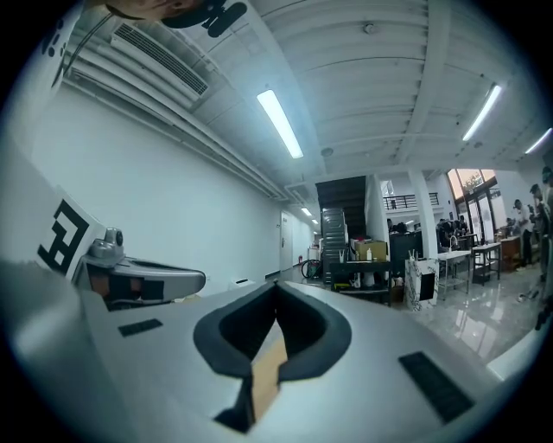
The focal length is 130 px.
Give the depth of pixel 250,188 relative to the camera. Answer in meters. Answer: Approximately 2.93 m
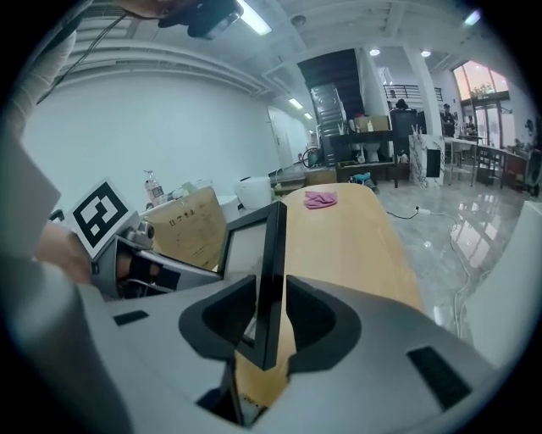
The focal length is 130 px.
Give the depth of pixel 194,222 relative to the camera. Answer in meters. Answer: Approximately 0.82 m
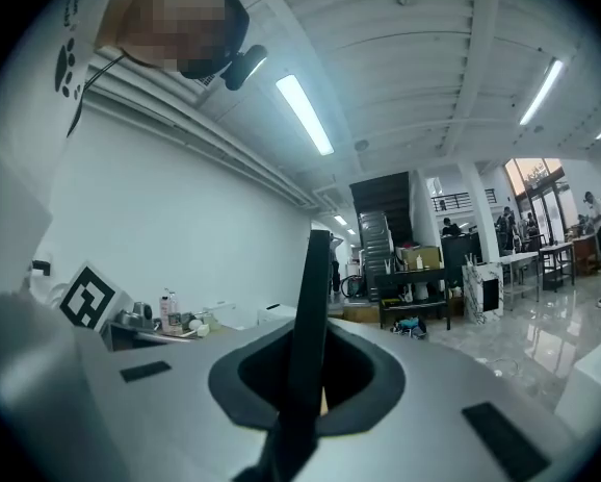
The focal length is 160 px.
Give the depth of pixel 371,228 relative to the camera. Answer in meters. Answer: Approximately 2.72 m
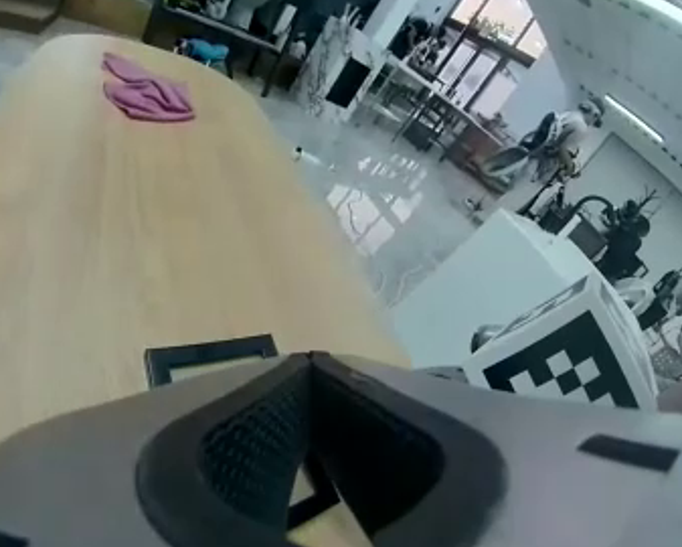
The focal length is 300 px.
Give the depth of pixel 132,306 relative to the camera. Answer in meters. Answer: Approximately 0.23 m
